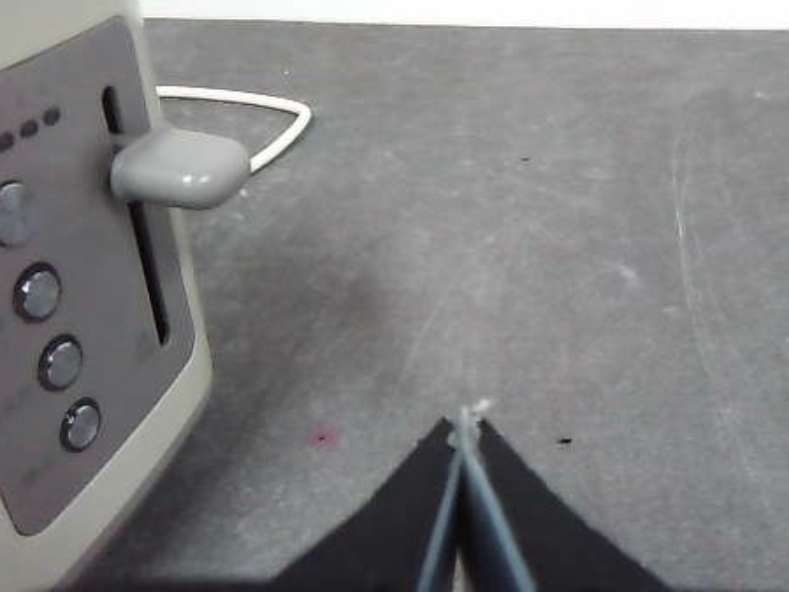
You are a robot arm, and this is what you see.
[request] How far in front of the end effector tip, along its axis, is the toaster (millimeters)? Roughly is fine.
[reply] 55mm
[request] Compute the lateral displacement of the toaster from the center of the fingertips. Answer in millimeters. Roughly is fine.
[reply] 99mm to the left
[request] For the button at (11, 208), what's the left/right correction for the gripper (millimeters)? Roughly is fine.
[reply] 99mm to the left
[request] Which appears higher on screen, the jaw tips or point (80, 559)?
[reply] the jaw tips
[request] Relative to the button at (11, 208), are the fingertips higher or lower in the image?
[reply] lower
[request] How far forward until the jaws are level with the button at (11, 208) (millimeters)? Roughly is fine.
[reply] 49mm
